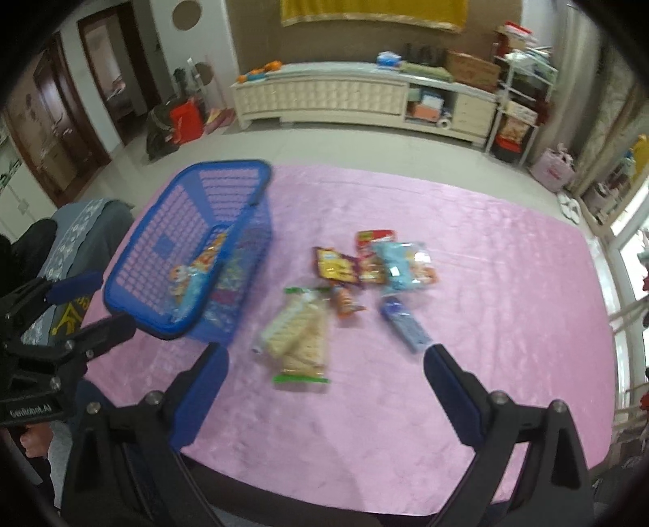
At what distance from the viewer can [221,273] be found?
219 mm

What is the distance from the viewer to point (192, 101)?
1209 mm

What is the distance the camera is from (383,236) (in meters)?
0.33

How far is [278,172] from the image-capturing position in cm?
39.6

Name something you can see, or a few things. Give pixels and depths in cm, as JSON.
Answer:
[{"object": "blue bar", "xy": [403, 324], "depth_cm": 27.6}, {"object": "blue basket", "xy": [134, 259], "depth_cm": 26.0}, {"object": "cracker pack", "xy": [298, 337], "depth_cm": 27.0}, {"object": "pink cloth", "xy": [487, 284], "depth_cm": 29.2}]

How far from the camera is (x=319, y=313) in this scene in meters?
0.28

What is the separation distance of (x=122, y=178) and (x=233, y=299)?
73.79 inches

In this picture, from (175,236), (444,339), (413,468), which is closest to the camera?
(413,468)

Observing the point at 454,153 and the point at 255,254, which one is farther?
the point at 454,153

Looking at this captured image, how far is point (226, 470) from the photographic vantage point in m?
0.21

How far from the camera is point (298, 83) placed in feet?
3.51

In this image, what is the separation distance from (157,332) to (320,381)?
0.567 feet

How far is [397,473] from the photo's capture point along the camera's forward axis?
8.18 inches

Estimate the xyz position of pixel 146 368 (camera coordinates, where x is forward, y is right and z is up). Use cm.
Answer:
(26.8, -25.3, -12.5)

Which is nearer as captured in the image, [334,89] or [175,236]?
[175,236]

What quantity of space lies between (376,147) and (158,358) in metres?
1.27

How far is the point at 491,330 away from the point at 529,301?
0.299 ft

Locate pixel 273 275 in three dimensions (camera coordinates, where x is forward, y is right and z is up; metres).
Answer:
(0.315, -0.068, 0.005)
